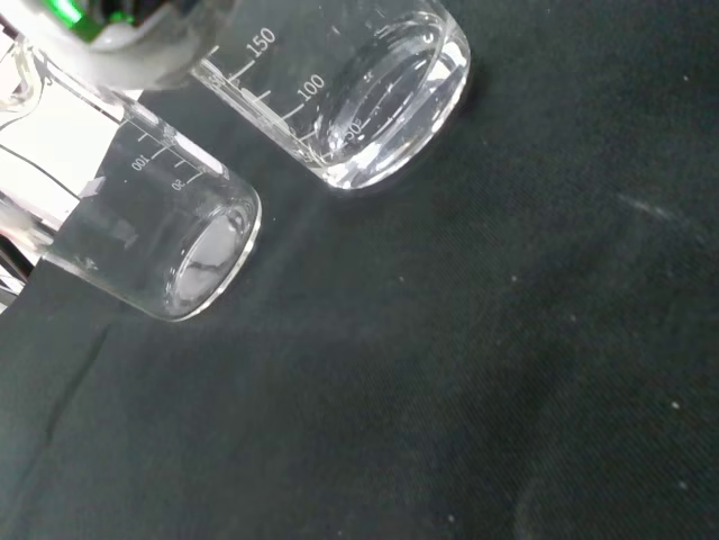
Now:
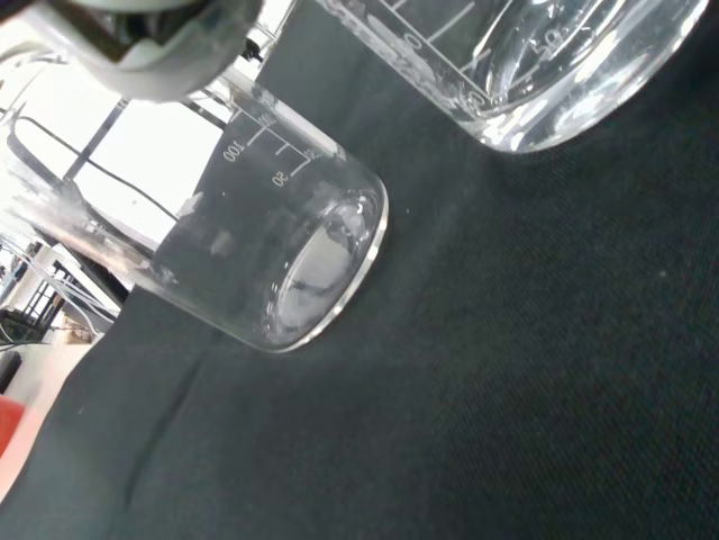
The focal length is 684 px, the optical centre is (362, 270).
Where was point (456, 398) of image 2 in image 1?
[290, 352]
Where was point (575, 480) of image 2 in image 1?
[343, 395]
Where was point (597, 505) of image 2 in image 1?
[350, 407]
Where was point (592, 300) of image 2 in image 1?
[368, 293]
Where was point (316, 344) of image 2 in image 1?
[203, 315]
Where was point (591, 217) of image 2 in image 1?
[377, 240]
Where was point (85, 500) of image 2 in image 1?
[8, 441]
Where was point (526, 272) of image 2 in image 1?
[339, 272]
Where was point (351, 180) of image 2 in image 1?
[233, 191]
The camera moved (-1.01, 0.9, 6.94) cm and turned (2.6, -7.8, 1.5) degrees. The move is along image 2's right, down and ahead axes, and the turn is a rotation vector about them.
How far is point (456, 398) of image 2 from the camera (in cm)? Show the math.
Match in image 1: (290, 352)
Lens distortion: small
With the camera's turn undone = (290, 352) rotated by (-2.6, 7.8, -1.5) degrees = (386, 384)
Shift in x = 386 - 456 = -70 px
Pixels from centre = 386 - 362 = 24 px
Depth = (focal length * move right - pixels from centre * move ahead) / shift = (684 * (-1.01) - 24 * 6.94) / (-70) = (-690.84 - 166.56) / (-70) = -857.4 / (-70) = 12.2 cm
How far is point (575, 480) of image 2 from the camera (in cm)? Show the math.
Match in image 1: (343, 395)
Lens distortion: small
With the camera's turn undone = (343, 395) rotated by (-2.6, 7.8, -1.5) degrees = (440, 427)
Shift in x = 440 - 575 = -135 px
Pixels from centre = 440 - 362 = 78 px
Depth = (focal length * move right - pixels from centre * move ahead) / shift = (684 * (-1.01) - 78 * 6.94) / (-135) = (-690.84 - 541.32) / (-135) = -1232.16 / (-135) = 9.1 cm
